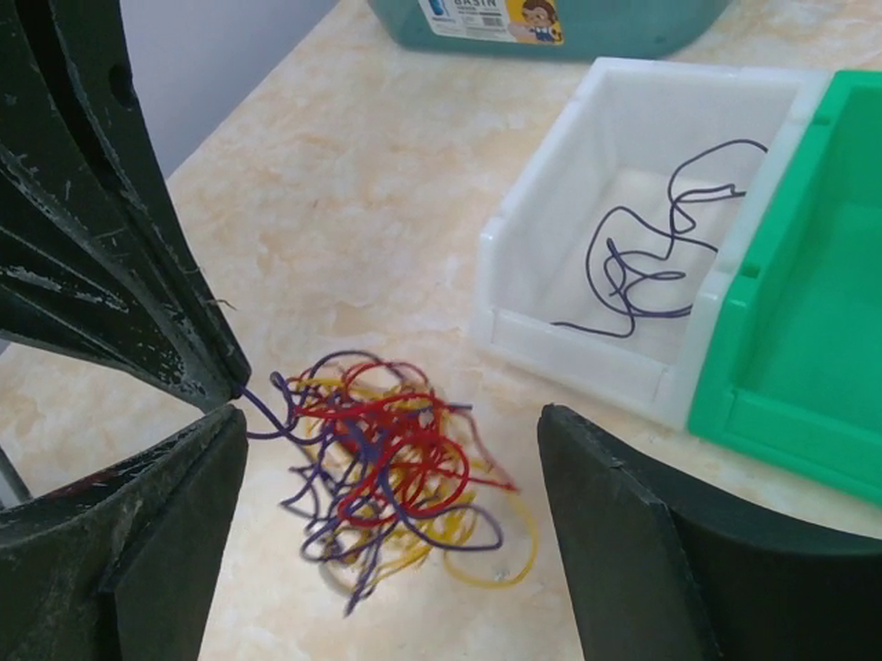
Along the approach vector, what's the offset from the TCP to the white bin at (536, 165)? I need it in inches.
The white bin at (536, 165) is 7.8 in ahead.
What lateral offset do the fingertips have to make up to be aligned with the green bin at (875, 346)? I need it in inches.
9.0 in to the right, roughly.
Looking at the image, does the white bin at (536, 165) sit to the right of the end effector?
Yep
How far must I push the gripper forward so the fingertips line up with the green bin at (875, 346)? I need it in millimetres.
Approx. 97 mm.
